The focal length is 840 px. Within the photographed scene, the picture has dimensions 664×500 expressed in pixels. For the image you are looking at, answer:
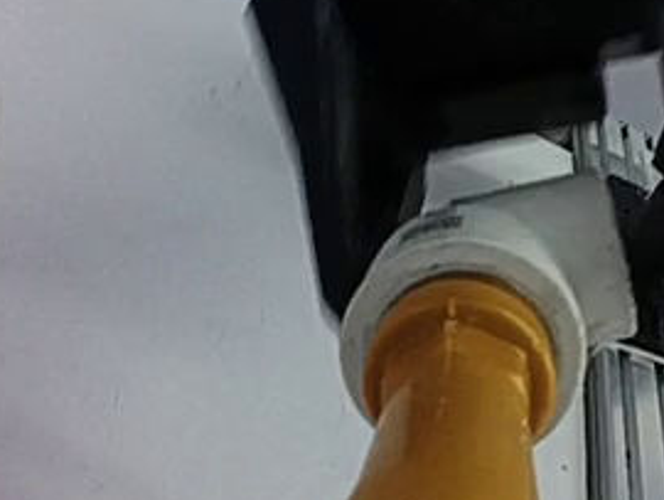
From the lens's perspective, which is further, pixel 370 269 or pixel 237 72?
pixel 237 72

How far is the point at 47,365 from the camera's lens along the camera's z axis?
0.39 metres

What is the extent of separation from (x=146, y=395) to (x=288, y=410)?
0.240ft

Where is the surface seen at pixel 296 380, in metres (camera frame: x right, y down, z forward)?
(-0.020, 0.068, 0.440)

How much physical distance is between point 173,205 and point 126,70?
0.14m

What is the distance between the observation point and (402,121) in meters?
0.21

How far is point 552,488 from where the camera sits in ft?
1.46

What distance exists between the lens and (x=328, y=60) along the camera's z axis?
0.564 feet

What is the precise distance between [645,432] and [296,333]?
0.22 m

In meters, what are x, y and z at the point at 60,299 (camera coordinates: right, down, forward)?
(-0.140, 0.027, 0.417)

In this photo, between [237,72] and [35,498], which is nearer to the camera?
[35,498]

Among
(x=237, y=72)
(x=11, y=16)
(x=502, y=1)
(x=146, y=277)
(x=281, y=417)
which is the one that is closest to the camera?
(x=502, y=1)

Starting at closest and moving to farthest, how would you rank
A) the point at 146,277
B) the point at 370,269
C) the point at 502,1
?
the point at 370,269, the point at 502,1, the point at 146,277

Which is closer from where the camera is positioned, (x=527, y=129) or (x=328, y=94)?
(x=328, y=94)

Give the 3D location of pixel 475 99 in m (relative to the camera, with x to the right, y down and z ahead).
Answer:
(0.036, -0.038, 0.206)

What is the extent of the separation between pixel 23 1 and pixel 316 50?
0.49 m

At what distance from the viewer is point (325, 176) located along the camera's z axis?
0.538 feet

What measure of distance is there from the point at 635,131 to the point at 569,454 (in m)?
0.40

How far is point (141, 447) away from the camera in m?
0.38

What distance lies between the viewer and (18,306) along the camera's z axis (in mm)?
404

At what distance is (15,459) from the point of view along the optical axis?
347 mm

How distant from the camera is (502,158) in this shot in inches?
26.39
